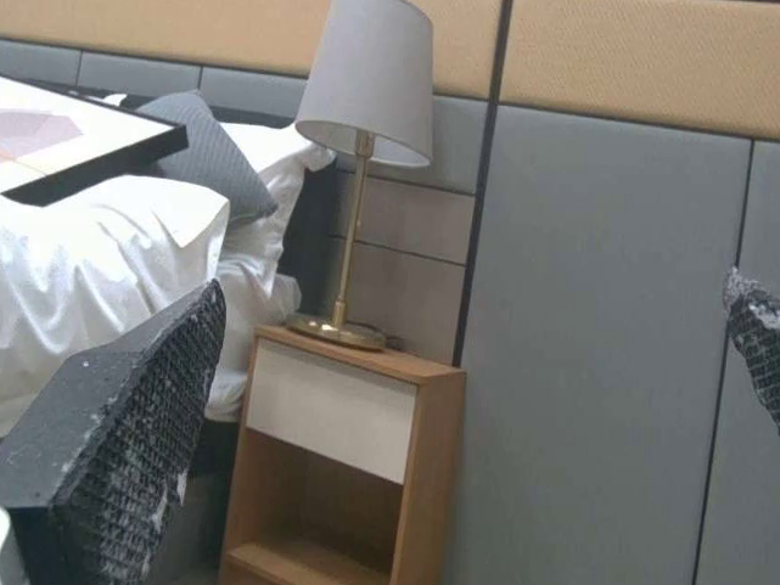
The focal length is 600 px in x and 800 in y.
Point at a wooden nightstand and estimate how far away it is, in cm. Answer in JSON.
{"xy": [347, 489], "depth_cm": 146.6}
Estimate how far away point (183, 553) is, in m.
1.238
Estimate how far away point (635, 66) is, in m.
1.323
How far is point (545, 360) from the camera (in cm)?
134.8
